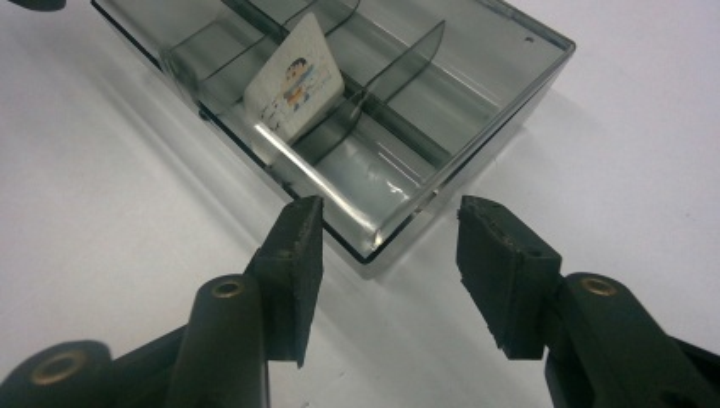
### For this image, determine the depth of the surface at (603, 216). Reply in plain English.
Along the camera's viewing axis, the surface at (603, 216) is 16.9 centimeters out.

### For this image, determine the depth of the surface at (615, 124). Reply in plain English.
Along the camera's viewing axis, the surface at (615, 124) is 18.8 centimeters out.

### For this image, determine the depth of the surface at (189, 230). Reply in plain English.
Along the camera's viewing axis, the surface at (189, 230) is 17.4 centimeters out.

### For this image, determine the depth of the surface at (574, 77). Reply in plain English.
Along the camera's viewing axis, the surface at (574, 77) is 20.1 centimeters out.

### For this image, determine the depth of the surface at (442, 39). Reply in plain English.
Along the camera's viewing axis, the surface at (442, 39) is 20.8 centimeters out.

